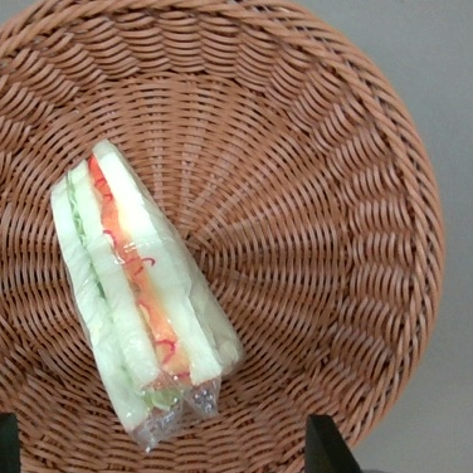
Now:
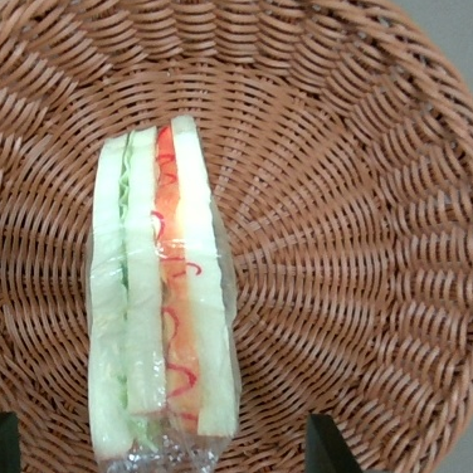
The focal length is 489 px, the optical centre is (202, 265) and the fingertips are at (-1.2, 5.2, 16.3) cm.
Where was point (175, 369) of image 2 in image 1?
[159, 344]
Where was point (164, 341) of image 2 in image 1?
[145, 327]
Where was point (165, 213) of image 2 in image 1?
[112, 228]
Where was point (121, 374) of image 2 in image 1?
[121, 364]
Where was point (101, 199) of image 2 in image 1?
[63, 236]
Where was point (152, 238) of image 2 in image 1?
[111, 251]
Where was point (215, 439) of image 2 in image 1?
[207, 383]
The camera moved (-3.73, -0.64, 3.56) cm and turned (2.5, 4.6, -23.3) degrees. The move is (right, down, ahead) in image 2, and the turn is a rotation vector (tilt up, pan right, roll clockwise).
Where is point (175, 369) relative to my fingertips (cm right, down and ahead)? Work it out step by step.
Match in image 1: (159, 344)
Lens distortion: small
With the camera's turn undone = (159, 344) rotated by (-2.5, -4.6, 23.3) degrees = (87, 335)
Disparity in x = 87 − 175 = -88 px
Pixels from centre = 87 − 202 = -115 px
Depth = (focal length × move right − pixels from centre × move ahead) / disparity = (489 × (-3.73) − (-115) × 3.56) / (-88) = (-1823.97 − (-409.4)) / (-88) = -1414.57 / (-88) = 16.1 cm
Right of the camera = (x − centre x) × depth / focal length = (175 − 202) × 16.1 / 489 = -0.9 cm
Down from the camera = (y − centre y) × depth / focal length = (369 − 265) × 16.1 / 489 = 3.4 cm
Offset = (right, down, depth) − fingertips = (-0.9, 3.4, 16.1) − (-1.2, 5.2, 16.3) = (0.3, -1.8, -0.2) cm
Between the fingers? no
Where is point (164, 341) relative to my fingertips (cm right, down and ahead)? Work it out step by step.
Match in image 1: (145, 327)
Lens distortion: small
With the camera's turn undone = (145, 327) rotated by (-2.5, -4.6, 23.3) degrees = (81, 313)
Disparity in x = 81 − 164 = -83 px
Pixels from centre = 81 − 202 = -121 px
Depth = (focal length × move right − pixels from centre × move ahead) / disparity = (489 × (-3.73) − (-121) × 3.56) / (-83) = (-1823.97 − (-430.76)) / (-83) = -1393.21 / (-83) = 16.8 cm
Right of the camera = (x − centre x) × depth / focal length = (164 − 202) × 16.8 / 489 = -1.3 cm
Down from the camera = (y − centre y) × depth / focal length = (341 − 265) × 16.8 / 489 = 2.6 cm
Offset = (right, down, depth) − fingertips = (-1.3, 2.6, 16.8) − (-1.2, 5.2, 16.3) = (-0.1, -2.6, 0.5) cm
Between the fingers? no
